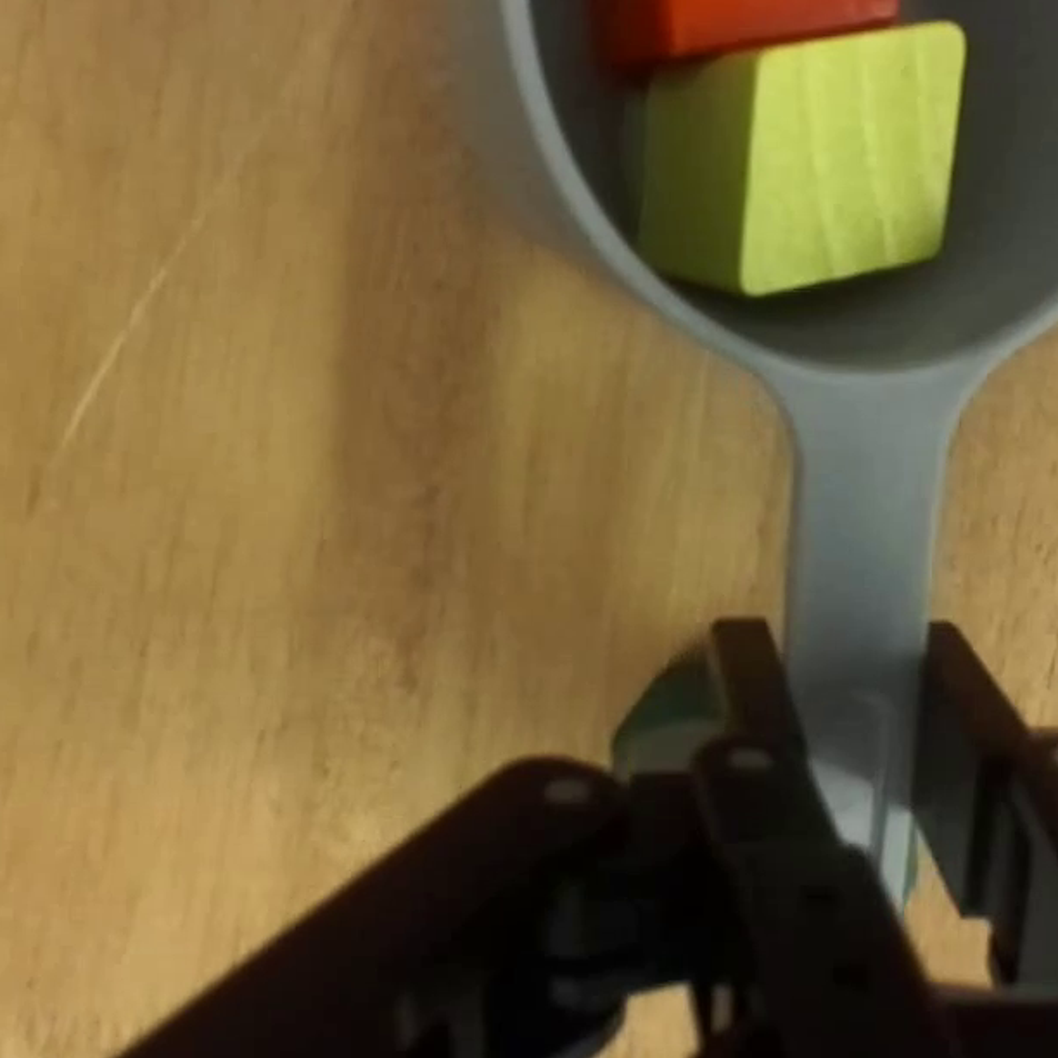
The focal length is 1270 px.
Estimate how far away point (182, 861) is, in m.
0.20
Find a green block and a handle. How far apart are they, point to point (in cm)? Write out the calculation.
Green block: pixel (803, 132), depth: about 15.6 cm
Handle: pixel (872, 426), depth: about 14.8 cm
Gap across the image: about 3.8 cm
Depth gap = 15.6 - 14.8 = 0.8 cm
Straight-line distance = sqrt(gap across the image^2 + depth gap^2) = sqrt(3.8^2 + 0.8^2) = 3.9 cm
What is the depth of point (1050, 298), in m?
0.15
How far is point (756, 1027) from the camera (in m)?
0.09
